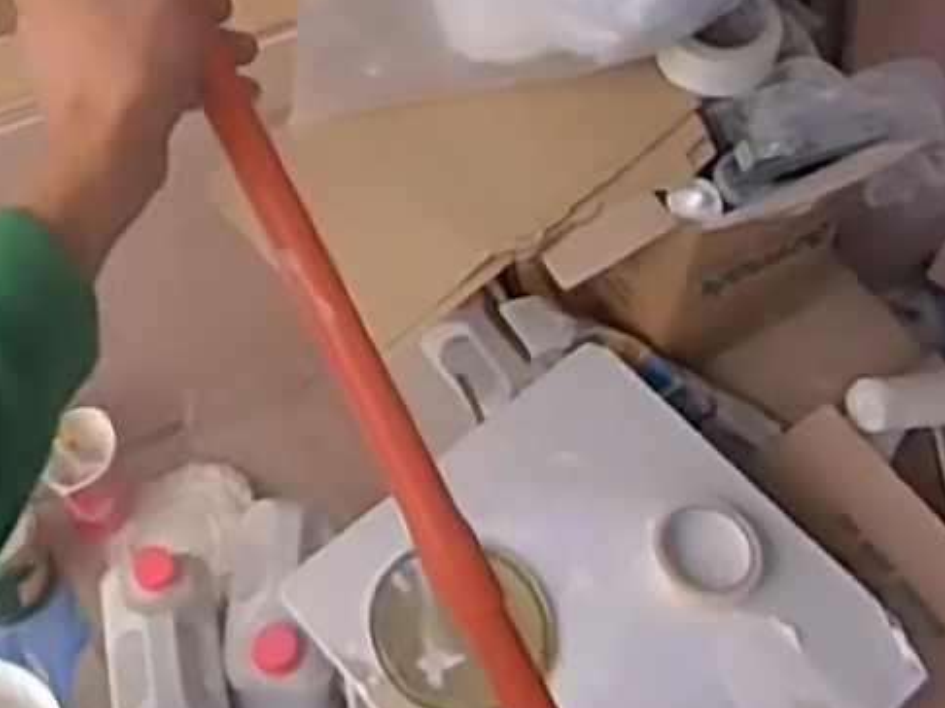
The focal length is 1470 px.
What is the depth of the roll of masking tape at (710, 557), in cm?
129.4
